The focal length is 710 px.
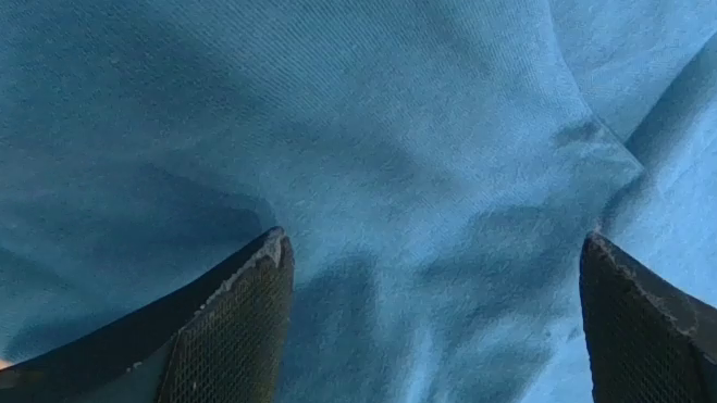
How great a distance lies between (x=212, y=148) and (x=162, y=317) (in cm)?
4.9

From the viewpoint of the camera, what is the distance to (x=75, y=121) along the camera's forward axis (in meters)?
0.126

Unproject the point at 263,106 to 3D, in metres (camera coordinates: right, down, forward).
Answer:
(-0.018, -0.018, 0.139)

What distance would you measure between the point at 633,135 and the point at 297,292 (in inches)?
4.10

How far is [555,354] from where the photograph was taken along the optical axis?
0.700 feet

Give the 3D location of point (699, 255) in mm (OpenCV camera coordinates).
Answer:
(119, 19, 238)

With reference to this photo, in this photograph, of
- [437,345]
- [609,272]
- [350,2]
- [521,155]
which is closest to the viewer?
[609,272]

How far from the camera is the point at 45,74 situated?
4.74 inches

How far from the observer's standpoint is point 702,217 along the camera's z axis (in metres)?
0.227

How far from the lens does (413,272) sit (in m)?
0.179

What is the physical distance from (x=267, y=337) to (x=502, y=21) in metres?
0.081

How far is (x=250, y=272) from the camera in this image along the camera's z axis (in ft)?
0.393

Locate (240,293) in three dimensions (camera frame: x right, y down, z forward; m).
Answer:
(-0.018, 0.014, 0.113)

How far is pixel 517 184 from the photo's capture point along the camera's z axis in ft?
0.587

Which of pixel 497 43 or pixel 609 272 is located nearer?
pixel 609 272

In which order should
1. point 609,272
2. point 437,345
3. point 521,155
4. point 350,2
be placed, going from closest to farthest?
point 609,272, point 350,2, point 521,155, point 437,345

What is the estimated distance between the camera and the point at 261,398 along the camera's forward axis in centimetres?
12.7

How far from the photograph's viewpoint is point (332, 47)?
0.452 ft

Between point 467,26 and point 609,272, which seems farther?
point 467,26

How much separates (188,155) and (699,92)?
0.472 feet

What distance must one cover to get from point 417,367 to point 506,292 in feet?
0.104

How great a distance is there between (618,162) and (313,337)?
95 millimetres
